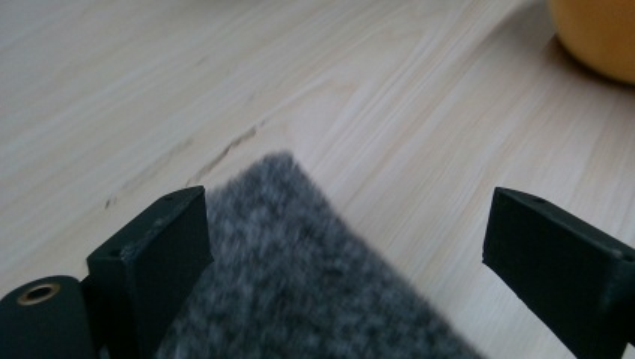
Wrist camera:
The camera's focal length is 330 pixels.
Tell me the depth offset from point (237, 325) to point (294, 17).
0.145 m
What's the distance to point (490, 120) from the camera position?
0.191 m
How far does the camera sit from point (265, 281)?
0.138 m
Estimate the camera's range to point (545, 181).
0.165 m
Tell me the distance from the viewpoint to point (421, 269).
0.143 m
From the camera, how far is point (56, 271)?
0.151 m
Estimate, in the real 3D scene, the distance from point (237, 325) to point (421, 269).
0.080 m
